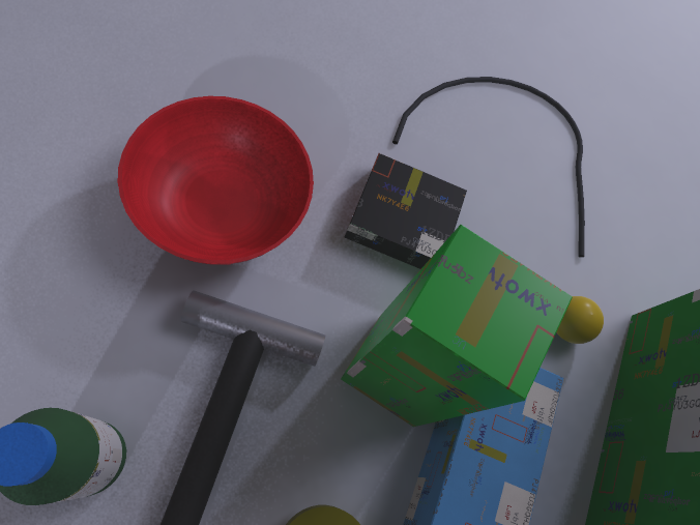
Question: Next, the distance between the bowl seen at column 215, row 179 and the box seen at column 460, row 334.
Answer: 0.296 meters

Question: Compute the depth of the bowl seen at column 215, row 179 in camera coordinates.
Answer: 0.479 meters

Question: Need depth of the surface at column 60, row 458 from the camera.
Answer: 0.288 meters

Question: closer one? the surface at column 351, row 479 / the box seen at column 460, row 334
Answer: the box seen at column 460, row 334

